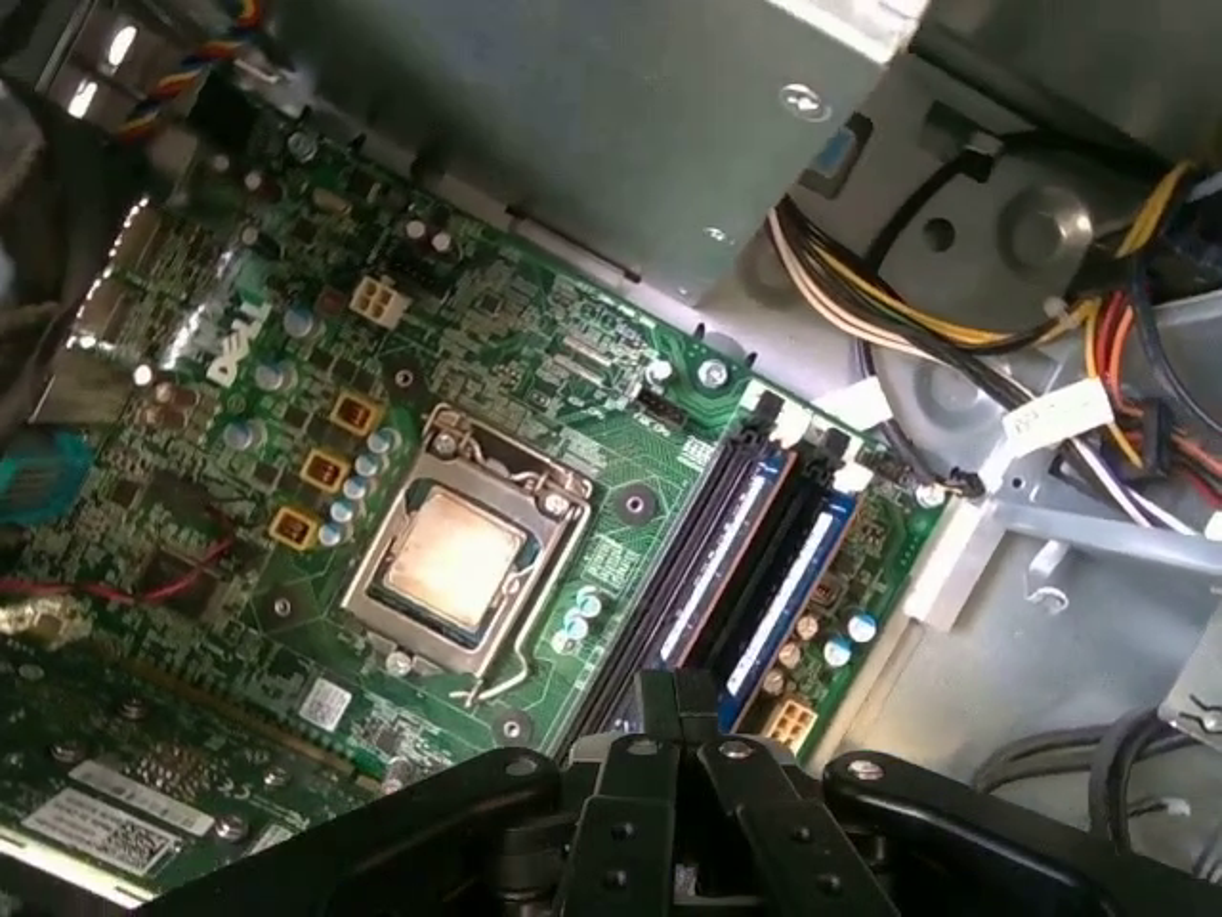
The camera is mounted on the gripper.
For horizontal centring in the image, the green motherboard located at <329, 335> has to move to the right.
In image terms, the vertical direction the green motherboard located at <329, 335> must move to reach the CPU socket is down.
